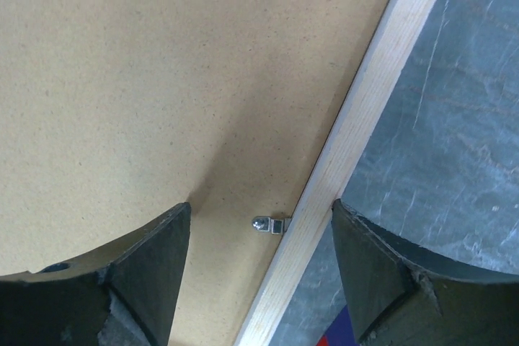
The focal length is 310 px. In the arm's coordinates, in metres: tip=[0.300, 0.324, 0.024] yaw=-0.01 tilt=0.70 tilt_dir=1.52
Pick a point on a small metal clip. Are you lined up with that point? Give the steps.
Small metal clip: pixel (270, 225)
Spot straight below the gripper: (259, 200)
Offset right in the picture ≈ 0.005 m
Offset up in the picture ≈ -0.013 m
Picture right, in the arm's axes = (cos(yaw), sin(yaw)) = (cos(-0.01), sin(-0.01)) = (1.000, -0.010)
Picture up, in the arm's axes = (-sin(yaw), cos(yaw)) = (0.010, 1.000)
Move = offset right × picture right + offset up × picture up = 0.005 × (1.000, -0.010) + (-0.013) × (0.010, 1.000) = (0.005, -0.013) m
Target = tip + move = (0.300, 0.324) + (0.005, -0.013) = (0.305, 0.311) m
Distance to move = √(0.005² + (-0.013)²) = 0.014 m
Lined up (within 0.02 m)? 0.014 < 0.02, so yes
